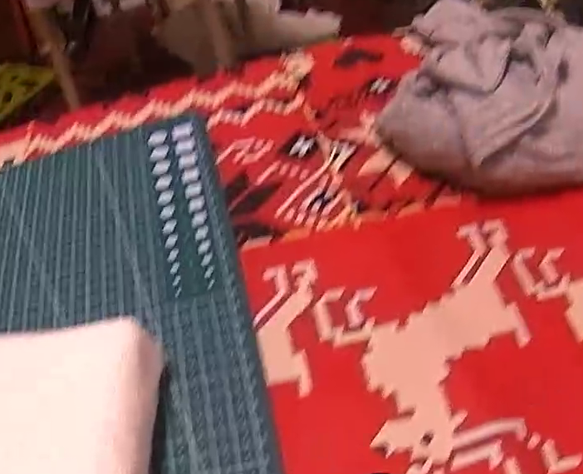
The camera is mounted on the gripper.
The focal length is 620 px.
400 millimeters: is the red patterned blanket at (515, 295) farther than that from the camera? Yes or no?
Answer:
No.
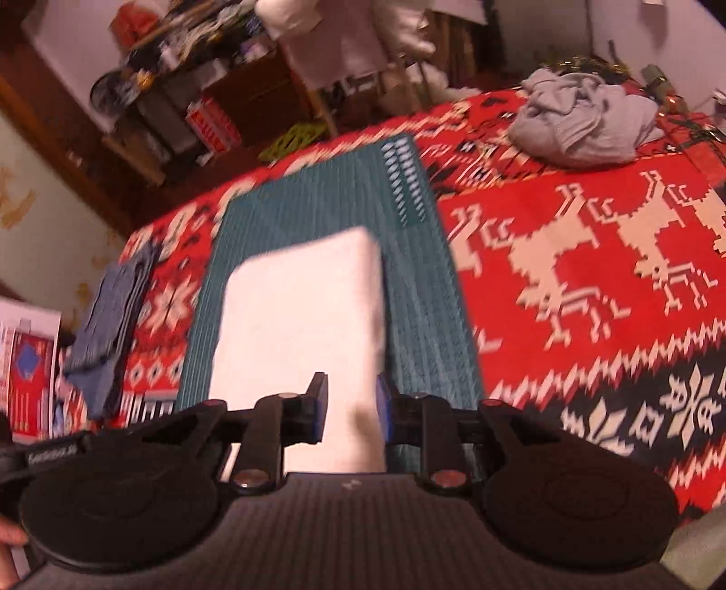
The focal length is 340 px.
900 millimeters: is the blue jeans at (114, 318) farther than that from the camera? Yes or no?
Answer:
No.
